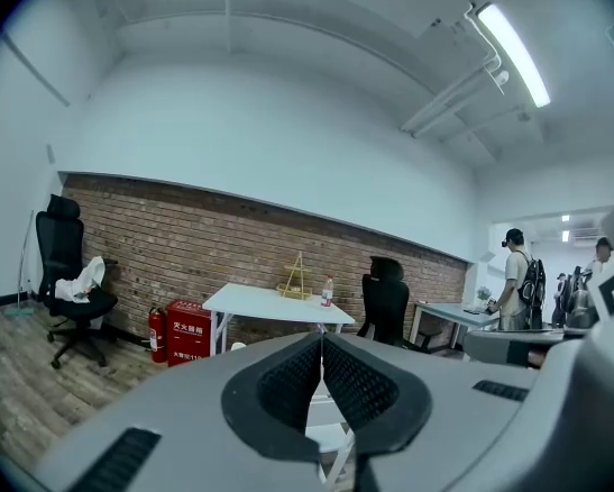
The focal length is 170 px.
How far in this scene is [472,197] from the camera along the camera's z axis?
1978 millimetres

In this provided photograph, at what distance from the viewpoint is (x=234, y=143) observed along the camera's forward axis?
3.921 ft

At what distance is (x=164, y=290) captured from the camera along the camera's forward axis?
45.43 inches

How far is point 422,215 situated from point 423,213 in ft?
0.085

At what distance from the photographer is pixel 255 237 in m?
1.356

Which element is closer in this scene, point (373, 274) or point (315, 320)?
point (315, 320)

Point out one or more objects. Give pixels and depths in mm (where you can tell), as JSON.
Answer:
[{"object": "chair", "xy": [330, 436]}, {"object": "desk", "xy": [277, 306], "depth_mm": 957}]

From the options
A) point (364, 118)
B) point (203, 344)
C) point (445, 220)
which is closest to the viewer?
point (203, 344)

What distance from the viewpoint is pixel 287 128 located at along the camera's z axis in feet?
4.261

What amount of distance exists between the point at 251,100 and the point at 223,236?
1.226 m

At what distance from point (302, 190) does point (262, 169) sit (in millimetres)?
358

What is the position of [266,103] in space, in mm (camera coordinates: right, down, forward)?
(-377, -1264, 1254)

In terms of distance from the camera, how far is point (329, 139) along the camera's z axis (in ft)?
4.552

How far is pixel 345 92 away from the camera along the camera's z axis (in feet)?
4.730

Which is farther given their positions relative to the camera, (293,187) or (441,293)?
(441,293)

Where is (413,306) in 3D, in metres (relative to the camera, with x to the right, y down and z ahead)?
(1.257, 0.716, 1.733)

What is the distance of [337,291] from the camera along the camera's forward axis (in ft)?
4.929

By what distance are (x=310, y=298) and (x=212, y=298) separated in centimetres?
71.3
